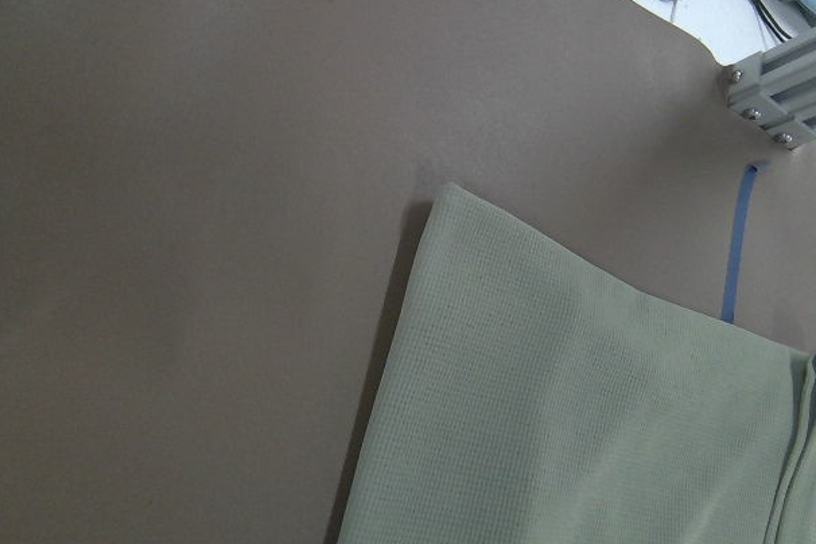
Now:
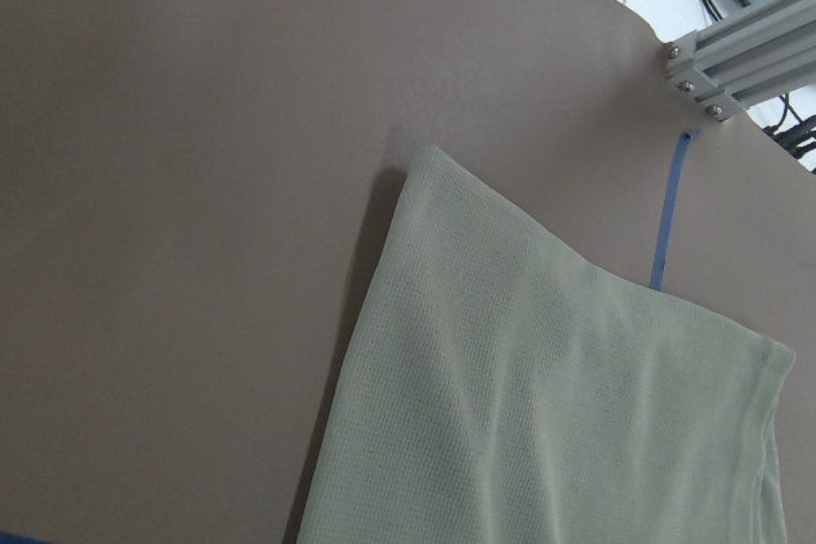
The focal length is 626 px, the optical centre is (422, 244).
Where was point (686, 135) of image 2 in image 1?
[752, 167]
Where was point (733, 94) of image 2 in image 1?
[805, 121]
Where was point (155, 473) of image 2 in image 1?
out of view
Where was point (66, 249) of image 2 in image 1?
[59, 349]
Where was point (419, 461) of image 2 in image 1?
out of view
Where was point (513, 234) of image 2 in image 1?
[563, 294]
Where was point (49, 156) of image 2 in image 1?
[39, 244]
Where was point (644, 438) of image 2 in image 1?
[718, 518]
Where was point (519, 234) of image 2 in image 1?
[569, 294]
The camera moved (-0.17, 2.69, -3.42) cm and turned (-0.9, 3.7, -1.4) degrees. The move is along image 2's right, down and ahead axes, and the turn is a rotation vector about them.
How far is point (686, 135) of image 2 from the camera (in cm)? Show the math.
Same point in image 1: (752, 167)
Lens distortion: small
Corrected for the turn = (752, 167) rotated by (0.9, -3.7, 1.4) degrees = (704, 167)
Shift in y = 167 − 135 = 32 px
Pixels from centre = 167 − 244 = -77 px
Depth = (focal length × move down − pixels from centre × move ahead) ÷ shift = (626 × 2.69 − (-77) × (-3.42)) ÷ 32 = (1683.94 − 263.34) ÷ 32 = 1420.6 ÷ 32 = 44.4 cm
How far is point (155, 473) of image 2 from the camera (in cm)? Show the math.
Same point in image 1: out of view, so can't triangulate
Estimated depth ≈ 23.9 cm
